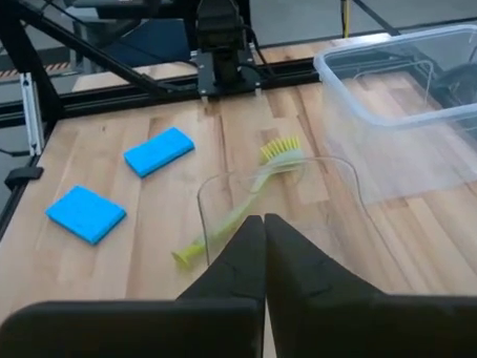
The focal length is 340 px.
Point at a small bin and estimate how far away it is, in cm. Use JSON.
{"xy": [441, 95], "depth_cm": 56.5}
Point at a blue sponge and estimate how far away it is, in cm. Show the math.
Pixel: (82, 211)
Endpoints: (73, 232), (97, 195)
Size in pixels = √((97 - 73)² + (232 - 195)²) = 44 px
True size ≈ 6.3 cm
Depth = focal length · true size / size in pixels = 340 · 6.3 / 44 = 48.7 cm
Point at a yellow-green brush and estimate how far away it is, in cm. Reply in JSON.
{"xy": [281, 151], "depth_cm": 51.1}
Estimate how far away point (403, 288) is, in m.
0.368
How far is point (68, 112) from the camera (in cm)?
69.2
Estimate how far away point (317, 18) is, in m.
3.041
